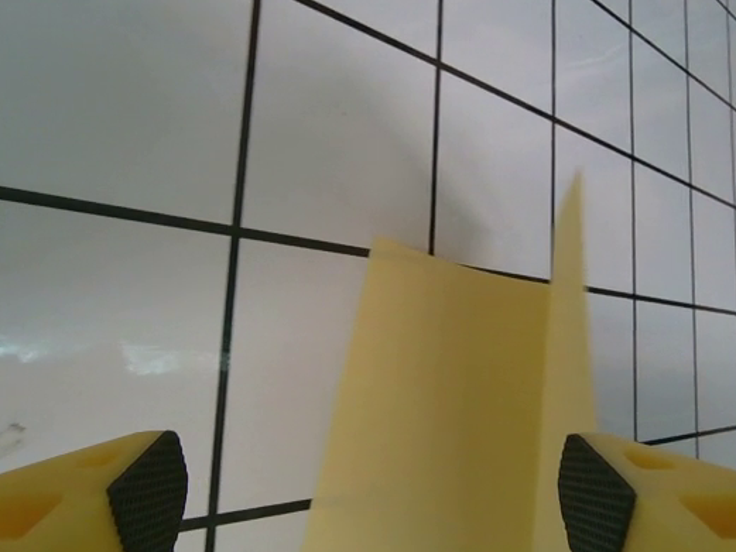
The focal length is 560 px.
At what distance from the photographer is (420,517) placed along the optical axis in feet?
0.83

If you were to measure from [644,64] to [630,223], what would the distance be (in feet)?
0.43

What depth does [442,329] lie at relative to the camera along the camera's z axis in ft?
0.87

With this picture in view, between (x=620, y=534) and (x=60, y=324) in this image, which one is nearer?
(x=620, y=534)

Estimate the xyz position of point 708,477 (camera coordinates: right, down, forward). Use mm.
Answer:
(45, 27, 74)

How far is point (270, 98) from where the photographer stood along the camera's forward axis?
0.698ft

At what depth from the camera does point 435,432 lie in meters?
0.26

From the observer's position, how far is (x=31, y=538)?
61 mm

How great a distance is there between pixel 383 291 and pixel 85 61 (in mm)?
141

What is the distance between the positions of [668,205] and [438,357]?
0.28 metres

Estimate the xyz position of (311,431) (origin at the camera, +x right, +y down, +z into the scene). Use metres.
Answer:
(-0.022, 0.060, 0.219)

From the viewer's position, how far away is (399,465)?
246 millimetres

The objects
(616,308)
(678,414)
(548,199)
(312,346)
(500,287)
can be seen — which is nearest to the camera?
(312,346)

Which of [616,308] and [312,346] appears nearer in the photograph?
[312,346]

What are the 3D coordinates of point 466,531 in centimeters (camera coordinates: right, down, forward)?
(4.7, 12.2, 27.0)

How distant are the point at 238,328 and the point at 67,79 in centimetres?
9.7

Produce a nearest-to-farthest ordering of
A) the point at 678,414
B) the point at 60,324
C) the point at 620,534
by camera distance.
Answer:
the point at 620,534 → the point at 60,324 → the point at 678,414

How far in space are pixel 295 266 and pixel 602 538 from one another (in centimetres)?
15.7

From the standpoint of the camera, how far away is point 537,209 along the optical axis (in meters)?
0.32

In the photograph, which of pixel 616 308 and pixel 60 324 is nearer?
pixel 60 324

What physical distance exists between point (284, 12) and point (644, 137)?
30.8 cm

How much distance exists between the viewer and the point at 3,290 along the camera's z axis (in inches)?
6.15

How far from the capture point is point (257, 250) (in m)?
0.21
